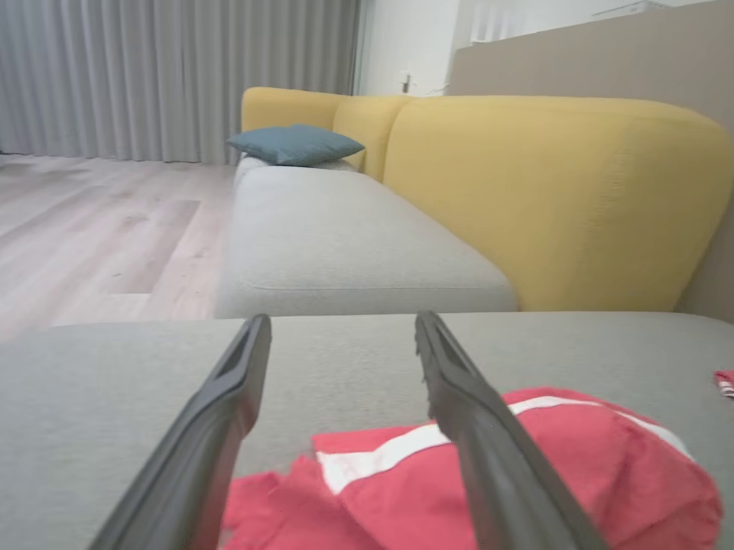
the blue-grey pillow at (295,143) observed depth: 1644 mm
far object the yellow backrest at (555,192) vs point (10,300): Point (10,300)
depth of point (351,369): 358 mm
point (188,180) camera distance: 2729 mm
point (312,95) depth (from camera): 2705 mm
point (298,499) depth estimate: 199 mm
